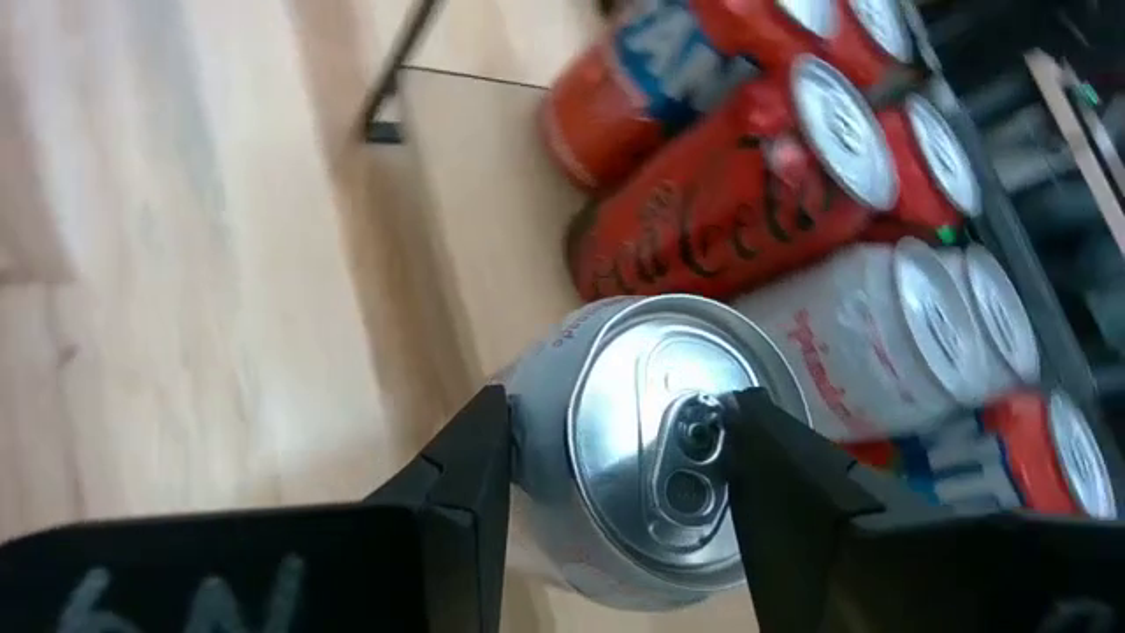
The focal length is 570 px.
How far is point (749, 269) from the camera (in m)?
0.201
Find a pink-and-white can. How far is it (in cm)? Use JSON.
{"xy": [865, 319], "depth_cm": 16.9}
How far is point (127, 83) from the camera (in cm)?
21.5
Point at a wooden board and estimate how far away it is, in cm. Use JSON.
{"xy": [482, 236], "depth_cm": 23.1}
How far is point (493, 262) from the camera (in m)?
0.230
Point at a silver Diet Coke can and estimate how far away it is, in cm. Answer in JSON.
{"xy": [623, 530], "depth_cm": 9.2}
